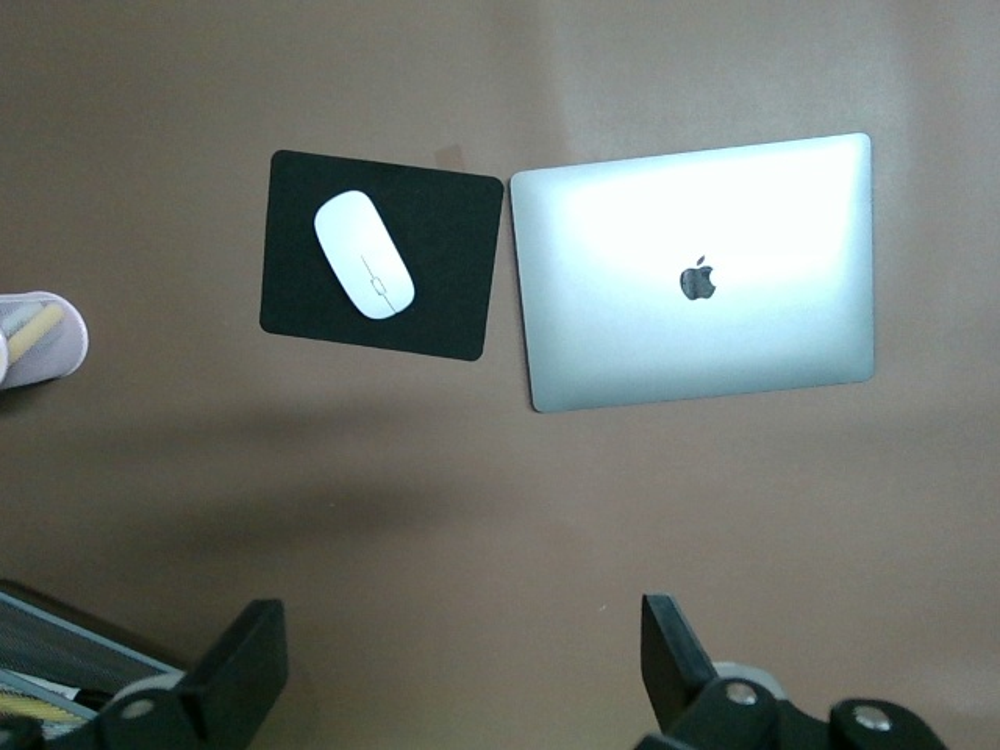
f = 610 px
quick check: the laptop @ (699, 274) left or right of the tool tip right
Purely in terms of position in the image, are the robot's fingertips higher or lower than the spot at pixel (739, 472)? lower
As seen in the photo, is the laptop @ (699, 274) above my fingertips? yes
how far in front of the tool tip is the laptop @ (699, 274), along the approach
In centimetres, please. 37.2 cm
